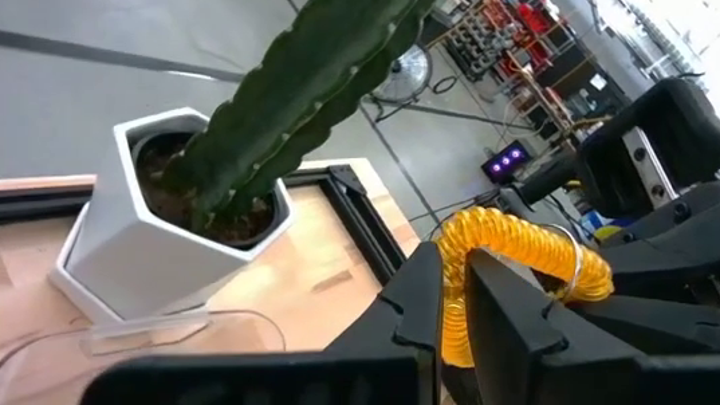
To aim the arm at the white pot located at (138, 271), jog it 20.6 centimeters left and 10.1 centimeters down.
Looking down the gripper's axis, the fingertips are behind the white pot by 16.6 centimeters.
